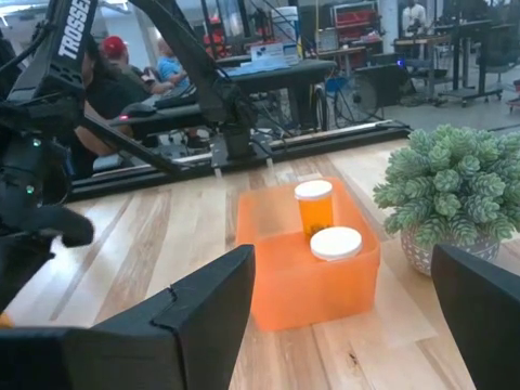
Where does the plant at pixel [459, 189] sit laterally compared with the fingertips, in centimeters? -> Right 11.6 centimetres
remaining gripper advance to the white cap at pixel [335, 242], in centimeters? -> Approximately 19.7 centimetres
Does the hand's line of travel pass the white cap at pixel [335, 242] at a distance of 5 centimetres or less? (Y/N) -> N
What is the forward (approach-axis) distance from the jaw tips to the plant at pixel [459, 189], in centimeters? -> Approximately 18.7 centimetres
